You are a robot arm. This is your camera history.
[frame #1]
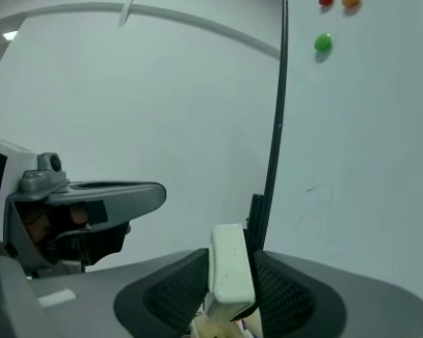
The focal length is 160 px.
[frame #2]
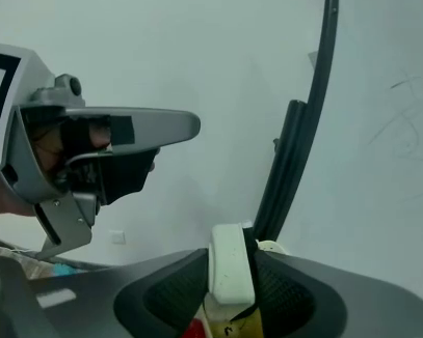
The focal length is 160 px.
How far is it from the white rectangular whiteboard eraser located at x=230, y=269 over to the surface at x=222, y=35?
82.7 cm
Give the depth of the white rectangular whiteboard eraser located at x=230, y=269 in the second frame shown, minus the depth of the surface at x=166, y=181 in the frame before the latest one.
-68.7 cm
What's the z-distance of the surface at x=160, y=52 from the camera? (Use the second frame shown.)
57.5 cm
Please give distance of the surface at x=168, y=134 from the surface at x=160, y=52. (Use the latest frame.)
67.3 cm
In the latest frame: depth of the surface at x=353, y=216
8.9 cm
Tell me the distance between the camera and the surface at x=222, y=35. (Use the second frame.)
58.5 cm
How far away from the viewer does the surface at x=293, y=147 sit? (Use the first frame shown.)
18.8 cm
